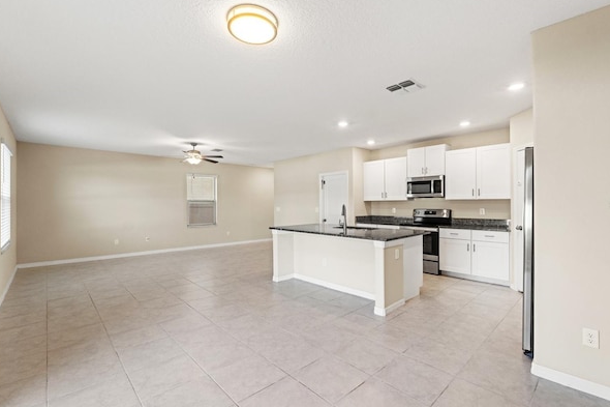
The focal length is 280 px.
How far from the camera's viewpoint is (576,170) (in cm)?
193

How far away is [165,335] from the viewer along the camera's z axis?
296 centimetres

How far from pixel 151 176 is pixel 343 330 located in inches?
277

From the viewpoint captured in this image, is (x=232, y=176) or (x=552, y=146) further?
(x=232, y=176)

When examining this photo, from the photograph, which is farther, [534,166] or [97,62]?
[97,62]

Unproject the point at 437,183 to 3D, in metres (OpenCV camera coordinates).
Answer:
(2.57, -0.38, 5.31)

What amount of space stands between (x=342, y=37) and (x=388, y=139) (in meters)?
3.76

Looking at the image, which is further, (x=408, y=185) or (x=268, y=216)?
(x=268, y=216)

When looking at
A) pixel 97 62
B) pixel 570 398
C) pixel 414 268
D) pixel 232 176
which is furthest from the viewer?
pixel 232 176

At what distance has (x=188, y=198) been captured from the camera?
8.54 metres

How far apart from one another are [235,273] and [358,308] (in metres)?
2.79

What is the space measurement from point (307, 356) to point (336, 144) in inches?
185

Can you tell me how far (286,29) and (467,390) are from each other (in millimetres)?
2963

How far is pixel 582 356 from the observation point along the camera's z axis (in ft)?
6.27

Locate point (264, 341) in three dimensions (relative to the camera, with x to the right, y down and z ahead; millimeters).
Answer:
(-392, 1343, 2748)

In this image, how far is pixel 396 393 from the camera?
6.40ft

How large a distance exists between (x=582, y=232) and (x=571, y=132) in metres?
0.72

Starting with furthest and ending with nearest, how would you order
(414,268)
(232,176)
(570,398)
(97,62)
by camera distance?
(232,176), (414,268), (97,62), (570,398)

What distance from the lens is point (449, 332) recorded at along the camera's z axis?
9.32ft

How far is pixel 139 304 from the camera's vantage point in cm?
388

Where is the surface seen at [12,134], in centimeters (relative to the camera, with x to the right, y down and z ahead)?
(-534, -127, 536)

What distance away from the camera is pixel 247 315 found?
3.41m

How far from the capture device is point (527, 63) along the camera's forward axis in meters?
2.61
